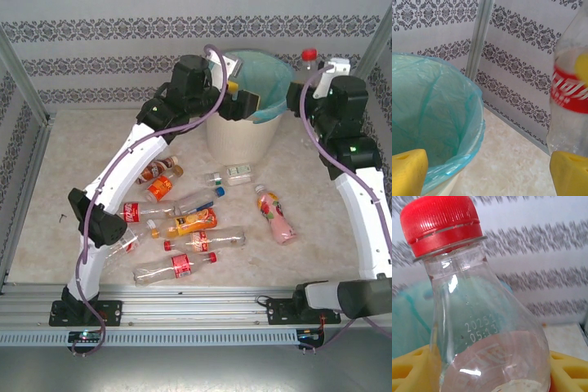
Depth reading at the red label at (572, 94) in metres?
~0.153 m

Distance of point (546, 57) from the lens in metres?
~0.528 m

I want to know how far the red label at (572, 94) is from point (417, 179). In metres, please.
~0.144 m

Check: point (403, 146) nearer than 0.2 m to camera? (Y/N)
N

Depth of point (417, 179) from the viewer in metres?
~0.081 m

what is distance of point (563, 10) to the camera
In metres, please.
~0.446 m

